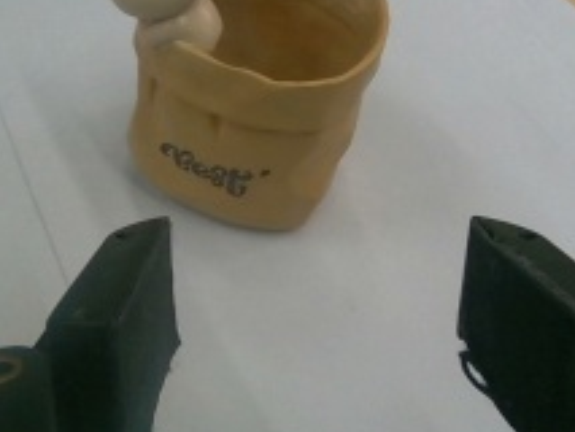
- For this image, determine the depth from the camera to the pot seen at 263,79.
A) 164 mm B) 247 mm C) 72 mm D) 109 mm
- A)
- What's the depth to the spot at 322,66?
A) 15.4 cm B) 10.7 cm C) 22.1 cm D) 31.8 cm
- C)
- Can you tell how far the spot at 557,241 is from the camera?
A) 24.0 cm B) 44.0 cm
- A)
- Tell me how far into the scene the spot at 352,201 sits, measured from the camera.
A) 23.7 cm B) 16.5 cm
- A)
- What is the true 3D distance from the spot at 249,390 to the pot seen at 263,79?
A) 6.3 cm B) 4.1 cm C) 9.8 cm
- C)
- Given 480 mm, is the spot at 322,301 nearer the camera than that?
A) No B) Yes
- B)
